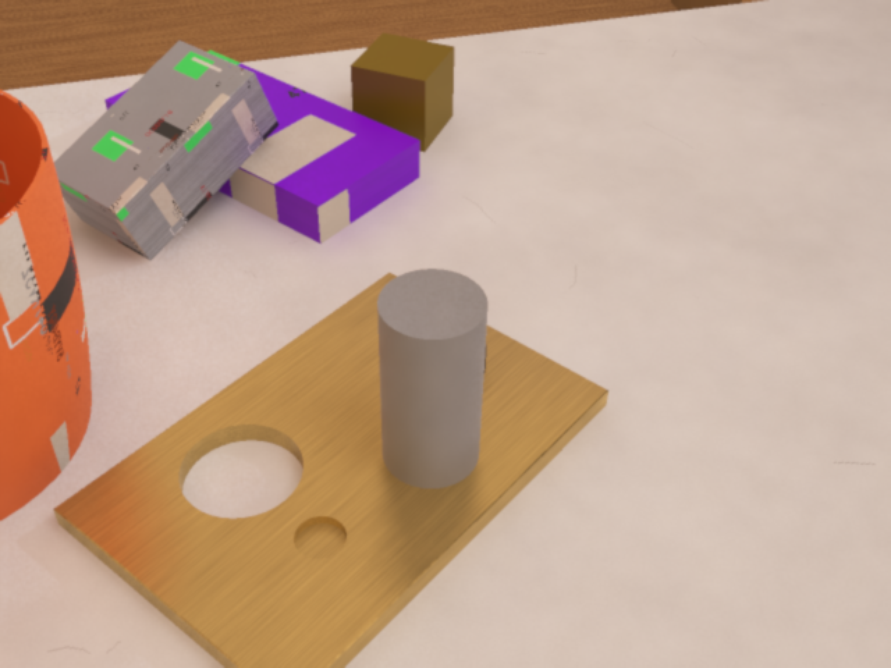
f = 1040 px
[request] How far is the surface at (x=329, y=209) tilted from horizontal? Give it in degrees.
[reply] 89
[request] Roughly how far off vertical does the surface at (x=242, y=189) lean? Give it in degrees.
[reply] 0
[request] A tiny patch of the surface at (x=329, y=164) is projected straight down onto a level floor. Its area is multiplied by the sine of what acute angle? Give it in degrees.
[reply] 90
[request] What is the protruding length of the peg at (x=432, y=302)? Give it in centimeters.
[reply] 6.4
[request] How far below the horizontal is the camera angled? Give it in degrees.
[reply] 42
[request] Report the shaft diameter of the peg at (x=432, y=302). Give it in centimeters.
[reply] 3.2
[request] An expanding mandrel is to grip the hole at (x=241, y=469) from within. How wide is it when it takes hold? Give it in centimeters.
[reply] 4.0
